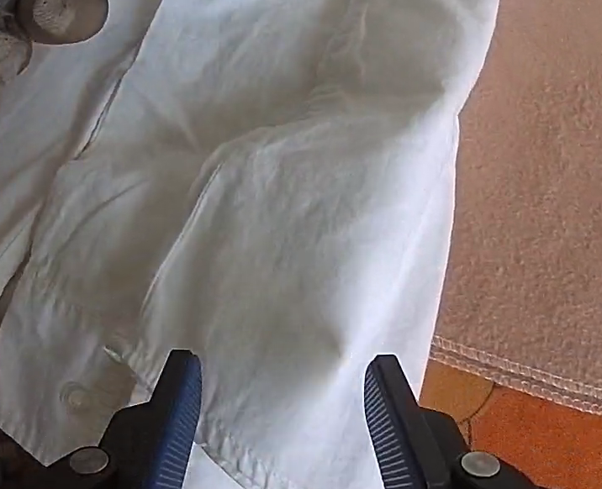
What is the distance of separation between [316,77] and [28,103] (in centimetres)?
13.7

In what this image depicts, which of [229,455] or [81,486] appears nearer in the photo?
[81,486]

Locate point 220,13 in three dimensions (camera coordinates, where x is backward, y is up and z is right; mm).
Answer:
(-225, 110, -37)

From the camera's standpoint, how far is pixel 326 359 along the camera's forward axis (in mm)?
136

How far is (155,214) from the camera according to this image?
0.17 m

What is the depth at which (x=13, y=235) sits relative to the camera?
180mm

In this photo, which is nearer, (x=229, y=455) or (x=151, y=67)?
(x=229, y=455)

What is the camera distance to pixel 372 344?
0.482 feet

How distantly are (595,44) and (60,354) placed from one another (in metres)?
0.29

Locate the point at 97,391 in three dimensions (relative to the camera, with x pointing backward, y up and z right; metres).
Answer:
(-0.155, -0.048, -0.066)

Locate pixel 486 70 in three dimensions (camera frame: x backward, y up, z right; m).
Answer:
(-0.229, 0.084, 0.091)

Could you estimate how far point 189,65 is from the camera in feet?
0.70

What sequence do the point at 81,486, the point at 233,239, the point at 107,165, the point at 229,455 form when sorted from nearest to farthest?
the point at 81,486 → the point at 229,455 → the point at 233,239 → the point at 107,165

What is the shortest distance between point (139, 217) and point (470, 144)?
136 millimetres

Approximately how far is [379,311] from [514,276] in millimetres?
62

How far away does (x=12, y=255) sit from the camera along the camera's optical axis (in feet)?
0.58

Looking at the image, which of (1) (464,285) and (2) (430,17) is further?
(2) (430,17)

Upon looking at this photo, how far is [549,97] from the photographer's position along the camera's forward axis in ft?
0.71

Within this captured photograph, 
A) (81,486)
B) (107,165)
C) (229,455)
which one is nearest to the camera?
(81,486)

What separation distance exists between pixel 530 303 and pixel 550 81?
121 mm

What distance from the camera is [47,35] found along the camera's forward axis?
0.15m

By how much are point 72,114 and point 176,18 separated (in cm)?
6.8

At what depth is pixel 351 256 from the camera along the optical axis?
0.493 ft
